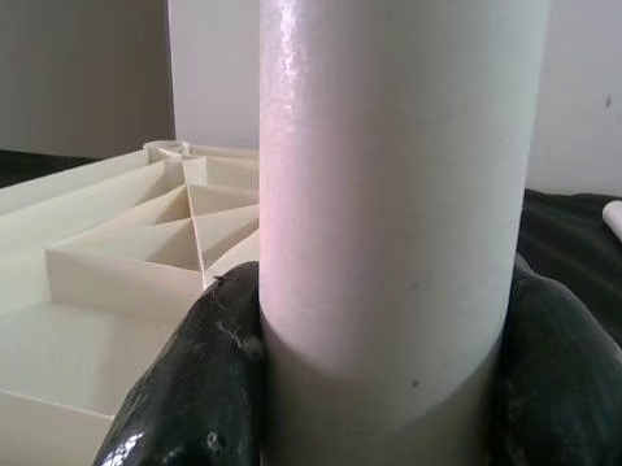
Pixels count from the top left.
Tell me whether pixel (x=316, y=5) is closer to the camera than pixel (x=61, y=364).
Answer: Yes.
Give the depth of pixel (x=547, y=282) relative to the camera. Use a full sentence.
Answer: The range from the camera to pixel (x=547, y=282) is 7.4 cm.
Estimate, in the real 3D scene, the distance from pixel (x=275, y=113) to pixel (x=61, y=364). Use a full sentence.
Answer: distance from pixel (x=275, y=113) to pixel (x=61, y=364) is roughly 21.1 cm
